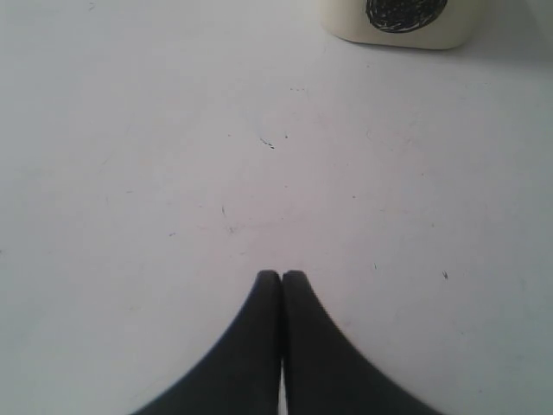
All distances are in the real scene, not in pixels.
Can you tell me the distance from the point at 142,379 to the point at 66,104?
22.2 cm

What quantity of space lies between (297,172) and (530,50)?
29.5 centimetres

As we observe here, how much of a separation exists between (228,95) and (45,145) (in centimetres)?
13.9

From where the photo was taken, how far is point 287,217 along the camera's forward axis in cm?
26.9

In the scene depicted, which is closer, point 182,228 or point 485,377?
point 485,377

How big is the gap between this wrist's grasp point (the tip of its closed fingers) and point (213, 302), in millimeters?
118

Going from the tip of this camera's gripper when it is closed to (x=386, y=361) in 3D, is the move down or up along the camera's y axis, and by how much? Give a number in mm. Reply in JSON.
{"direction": "down", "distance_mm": 54}

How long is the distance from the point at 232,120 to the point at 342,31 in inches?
5.99

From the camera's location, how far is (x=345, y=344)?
0.08 metres

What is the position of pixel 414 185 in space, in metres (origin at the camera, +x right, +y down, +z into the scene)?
(0.096, -0.002, 0.294)

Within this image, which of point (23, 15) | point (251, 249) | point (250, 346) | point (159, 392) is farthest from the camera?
point (23, 15)

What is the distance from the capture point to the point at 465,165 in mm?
311

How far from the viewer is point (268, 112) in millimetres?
336

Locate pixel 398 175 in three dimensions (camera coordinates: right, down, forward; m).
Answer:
(0.087, -0.009, 0.300)

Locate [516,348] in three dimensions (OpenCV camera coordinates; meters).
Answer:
(0.125, 0.083, 0.223)

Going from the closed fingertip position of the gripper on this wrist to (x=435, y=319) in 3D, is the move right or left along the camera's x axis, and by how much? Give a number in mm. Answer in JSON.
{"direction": "right", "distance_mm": 84}

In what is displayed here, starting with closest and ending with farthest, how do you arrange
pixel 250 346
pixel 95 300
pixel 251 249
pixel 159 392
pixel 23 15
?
pixel 250 346 < pixel 159 392 < pixel 95 300 < pixel 251 249 < pixel 23 15

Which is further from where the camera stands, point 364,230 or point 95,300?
point 364,230

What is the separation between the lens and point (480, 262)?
0.26m

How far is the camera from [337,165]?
0.991ft

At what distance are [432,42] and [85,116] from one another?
1.006 feet

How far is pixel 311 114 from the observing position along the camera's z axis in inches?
13.29

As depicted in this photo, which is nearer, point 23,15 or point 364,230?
point 364,230

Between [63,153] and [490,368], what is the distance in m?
0.29

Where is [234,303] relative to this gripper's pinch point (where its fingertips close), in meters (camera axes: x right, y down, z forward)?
(-0.023, 0.030, 0.109)

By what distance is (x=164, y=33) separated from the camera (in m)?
0.40

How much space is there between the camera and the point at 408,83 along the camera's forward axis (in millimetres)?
372
